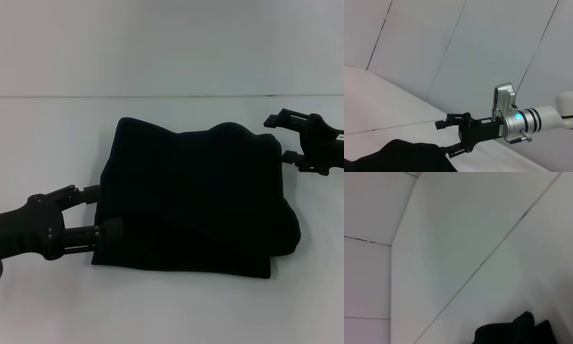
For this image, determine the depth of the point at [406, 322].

709 millimetres

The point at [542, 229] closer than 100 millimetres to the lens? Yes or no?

no

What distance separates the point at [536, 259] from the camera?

278 millimetres

